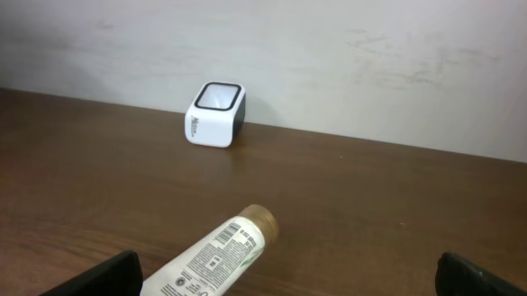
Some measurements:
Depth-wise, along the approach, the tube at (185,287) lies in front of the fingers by 10.2 cm.
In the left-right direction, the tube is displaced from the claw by 8.3 cm to the left.
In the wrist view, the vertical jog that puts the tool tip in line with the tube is 12.3 cm down.
